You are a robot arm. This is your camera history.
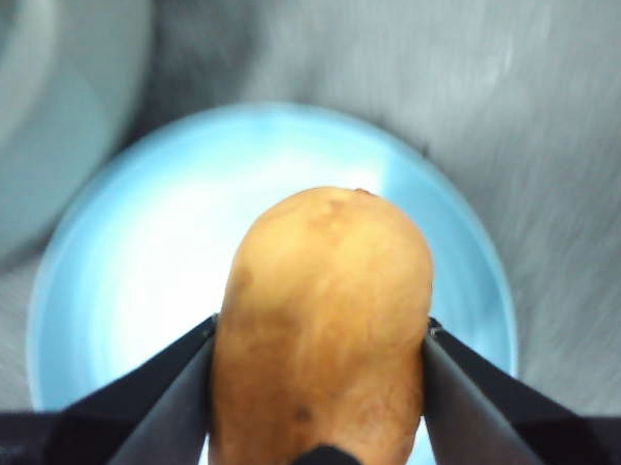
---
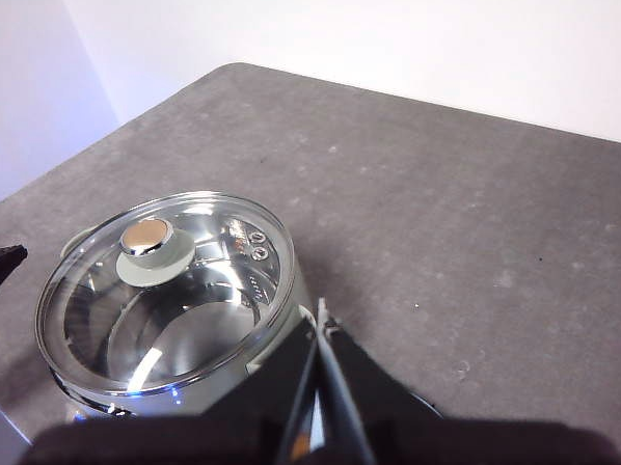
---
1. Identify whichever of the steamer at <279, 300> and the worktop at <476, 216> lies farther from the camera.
The worktop is further.
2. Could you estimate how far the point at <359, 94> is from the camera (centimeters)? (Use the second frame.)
It's 91.5 cm away.
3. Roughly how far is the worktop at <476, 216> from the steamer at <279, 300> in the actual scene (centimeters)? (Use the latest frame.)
Around 34.5 cm.
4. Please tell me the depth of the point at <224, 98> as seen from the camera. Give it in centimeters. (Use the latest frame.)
The point at <224, 98> sits about 97.9 cm away.
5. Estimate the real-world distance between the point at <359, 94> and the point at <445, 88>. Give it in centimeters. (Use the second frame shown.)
I get 16.9 cm.
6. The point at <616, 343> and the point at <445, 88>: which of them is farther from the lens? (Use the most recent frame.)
I think the point at <445, 88>.
